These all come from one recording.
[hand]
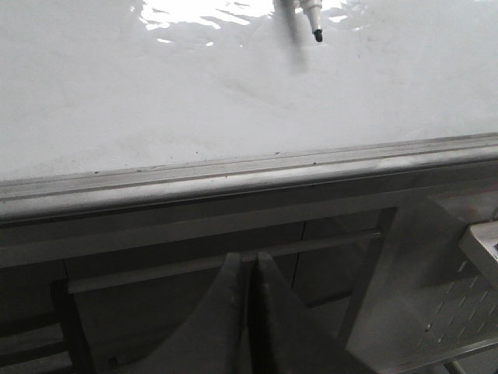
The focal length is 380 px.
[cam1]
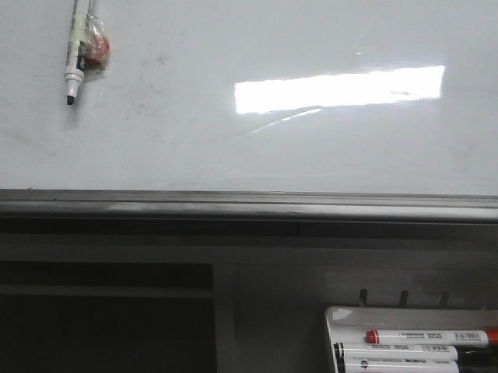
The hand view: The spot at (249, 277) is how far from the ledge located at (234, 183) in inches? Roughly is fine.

4 in

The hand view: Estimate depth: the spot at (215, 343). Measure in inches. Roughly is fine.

3 in

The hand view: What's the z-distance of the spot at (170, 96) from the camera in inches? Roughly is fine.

9 in

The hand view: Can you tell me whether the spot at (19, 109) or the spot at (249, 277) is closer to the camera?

The spot at (249, 277)

